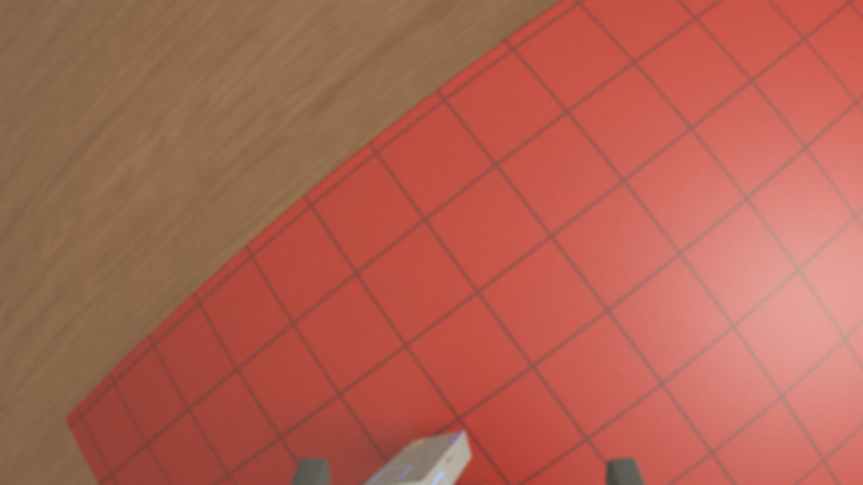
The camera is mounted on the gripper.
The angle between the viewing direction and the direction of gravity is 15 deg.
